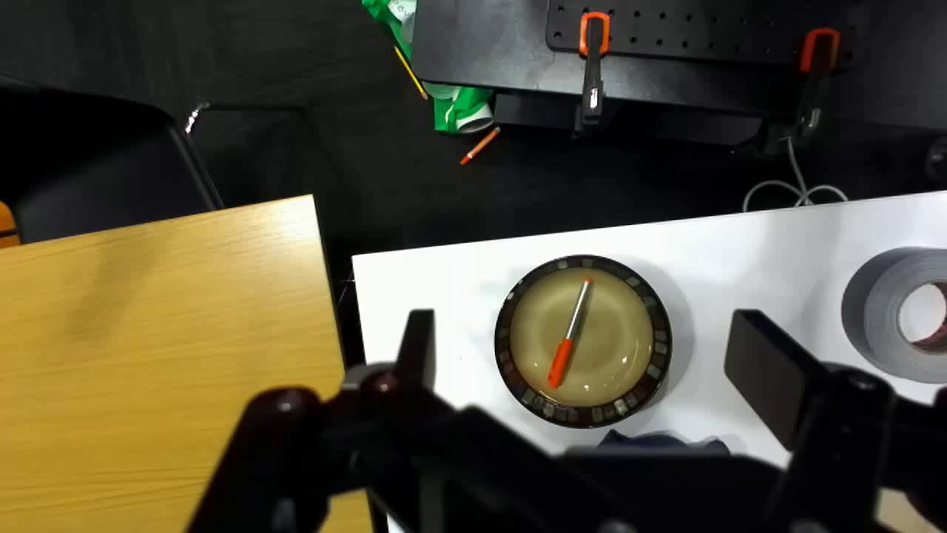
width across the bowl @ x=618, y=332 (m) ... 0.199
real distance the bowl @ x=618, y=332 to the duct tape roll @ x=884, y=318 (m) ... 0.277
